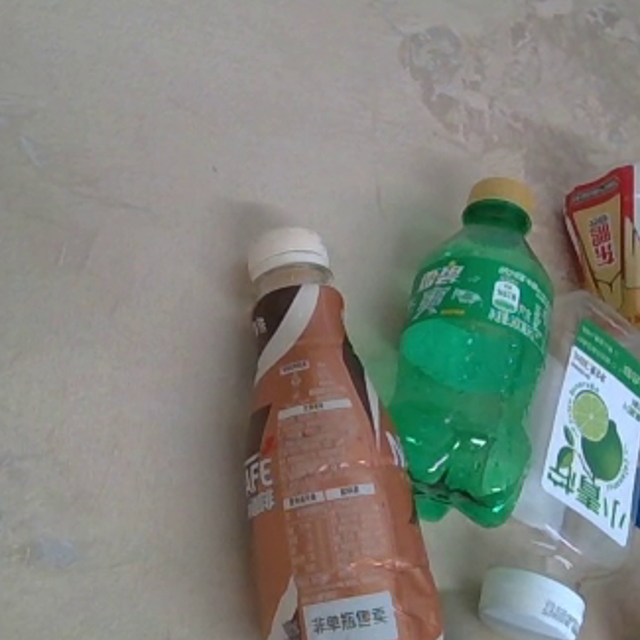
Should a rope on the green bottle at (477,329) be pulled leftwards to centre it in the frame? -> yes
Rotate the picture 90 degrees anticlockwise: which edge, top or bottom, is the green bottle at (477,329) now closer to? -> top
